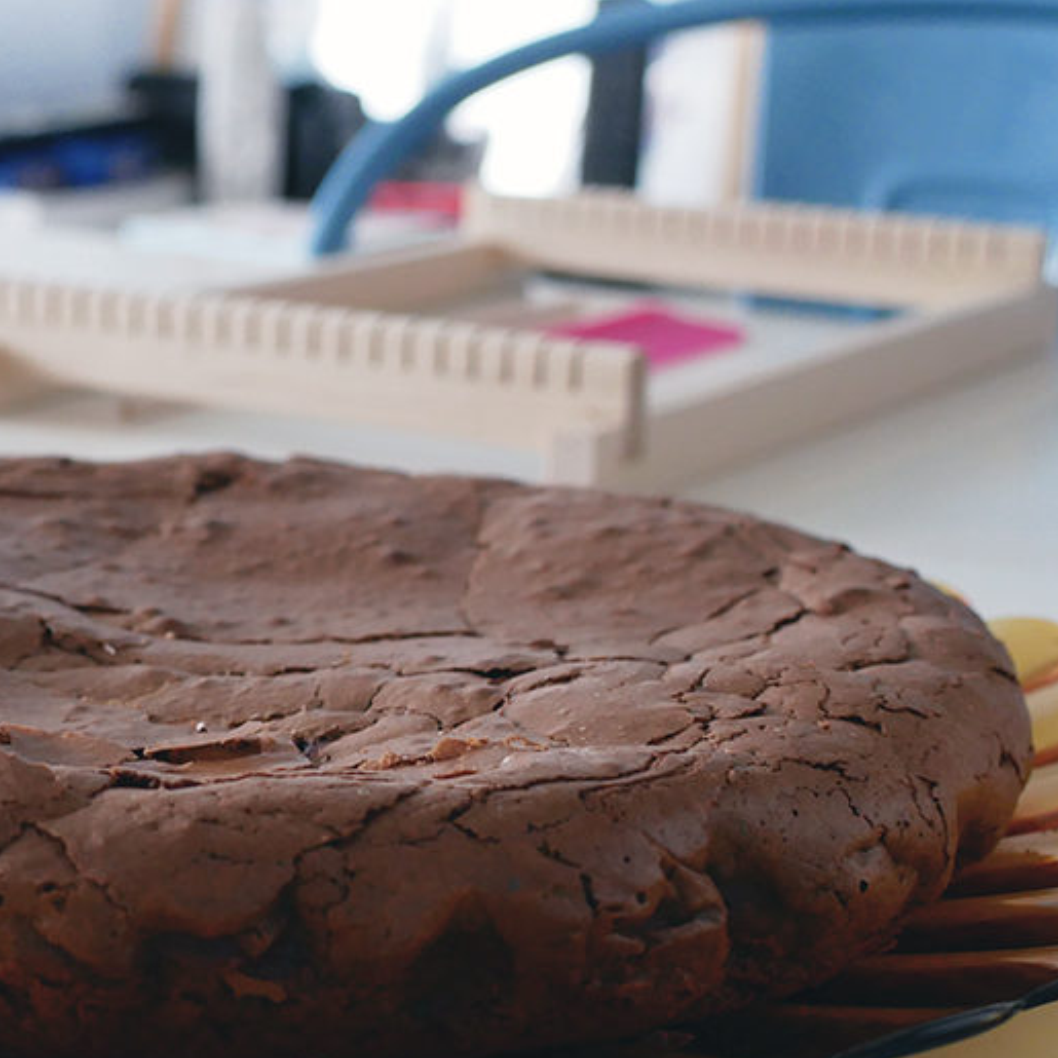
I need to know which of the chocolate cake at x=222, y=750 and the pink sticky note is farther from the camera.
pink sticky note
